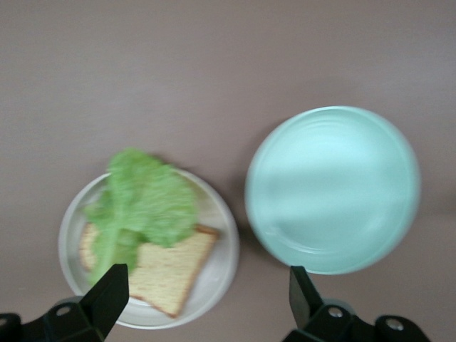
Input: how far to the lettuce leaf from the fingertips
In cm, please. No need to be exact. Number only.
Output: 14
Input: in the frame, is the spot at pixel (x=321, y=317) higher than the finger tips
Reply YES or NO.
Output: NO
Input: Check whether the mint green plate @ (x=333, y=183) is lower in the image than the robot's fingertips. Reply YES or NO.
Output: NO
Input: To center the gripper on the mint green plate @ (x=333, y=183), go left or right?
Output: right
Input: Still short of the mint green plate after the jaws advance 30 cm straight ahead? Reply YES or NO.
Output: NO
